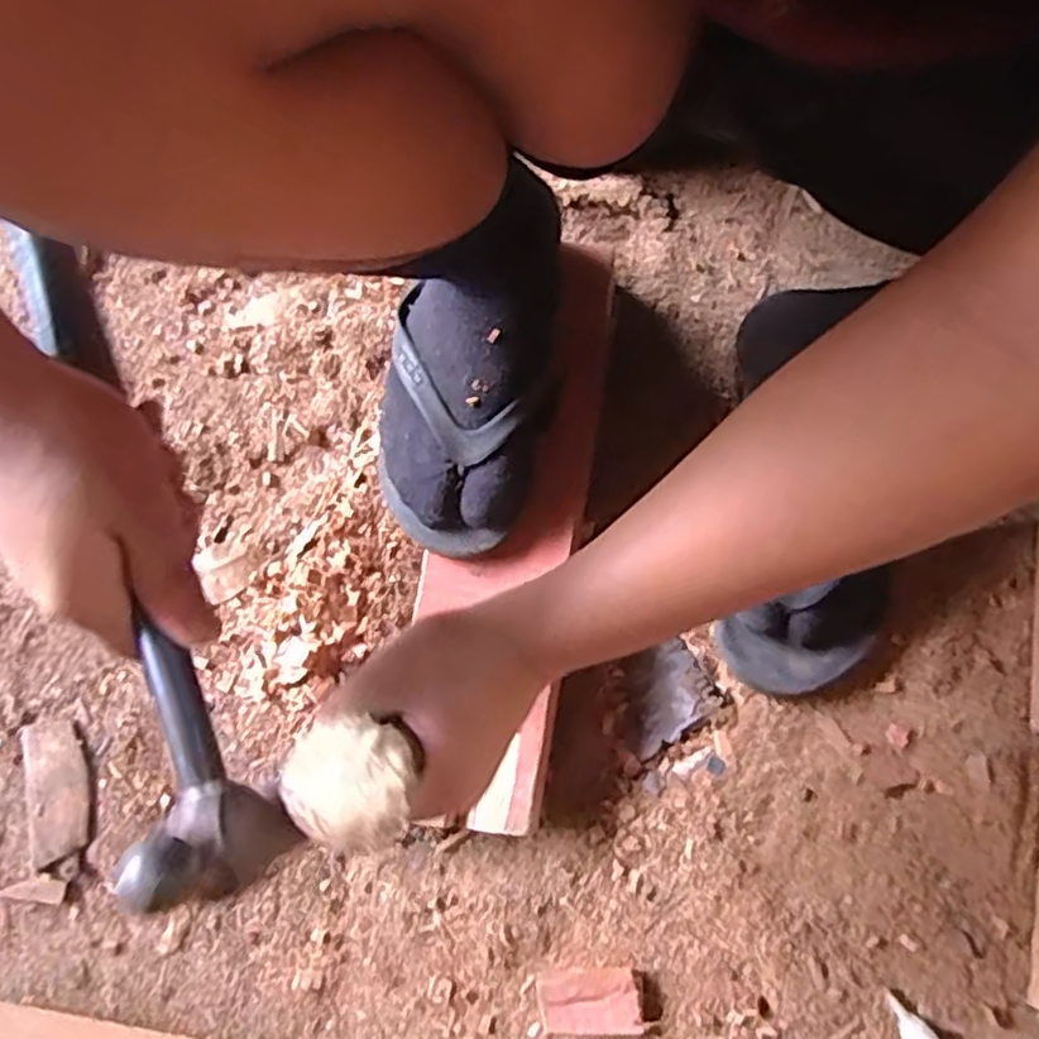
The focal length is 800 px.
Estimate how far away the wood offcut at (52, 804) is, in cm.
53.2
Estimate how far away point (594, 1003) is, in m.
0.485
